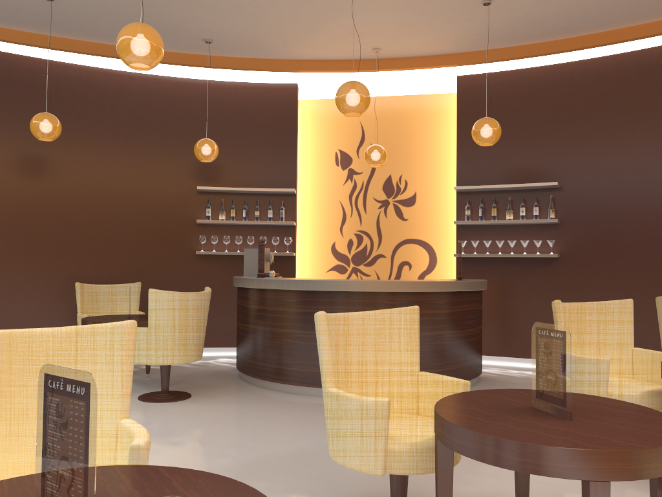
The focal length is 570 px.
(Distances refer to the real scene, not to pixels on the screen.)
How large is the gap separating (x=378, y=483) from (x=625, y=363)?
2058 mm

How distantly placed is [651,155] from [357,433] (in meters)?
5.78

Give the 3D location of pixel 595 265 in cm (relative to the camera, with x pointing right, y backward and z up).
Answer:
(318, -688, -21)

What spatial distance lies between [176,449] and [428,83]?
6289mm

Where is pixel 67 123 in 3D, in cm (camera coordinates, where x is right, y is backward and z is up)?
(-337, -733, 159)

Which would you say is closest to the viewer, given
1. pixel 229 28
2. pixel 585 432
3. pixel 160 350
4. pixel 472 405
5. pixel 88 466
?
pixel 88 466

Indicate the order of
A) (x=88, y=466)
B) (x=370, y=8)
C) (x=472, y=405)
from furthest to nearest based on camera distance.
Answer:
(x=370, y=8), (x=472, y=405), (x=88, y=466)

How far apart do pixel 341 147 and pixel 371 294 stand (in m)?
3.92

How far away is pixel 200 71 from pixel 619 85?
17.5 feet

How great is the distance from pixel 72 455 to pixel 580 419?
1714mm

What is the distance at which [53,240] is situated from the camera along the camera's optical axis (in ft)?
23.7

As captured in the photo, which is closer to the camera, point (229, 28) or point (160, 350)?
point (160, 350)

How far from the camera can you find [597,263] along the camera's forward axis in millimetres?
6872

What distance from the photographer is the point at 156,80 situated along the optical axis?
306 inches

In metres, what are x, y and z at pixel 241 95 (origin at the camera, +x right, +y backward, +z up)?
(-1.25, -8.03, 2.14)

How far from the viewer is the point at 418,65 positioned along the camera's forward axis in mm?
7533

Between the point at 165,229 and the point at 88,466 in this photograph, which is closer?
the point at 88,466

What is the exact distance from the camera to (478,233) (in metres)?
7.51

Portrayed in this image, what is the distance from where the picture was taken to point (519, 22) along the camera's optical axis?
6461mm

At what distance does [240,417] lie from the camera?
4.64 metres

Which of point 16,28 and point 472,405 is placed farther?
point 16,28

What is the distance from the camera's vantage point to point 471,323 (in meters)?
5.87

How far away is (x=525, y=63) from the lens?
24.3ft
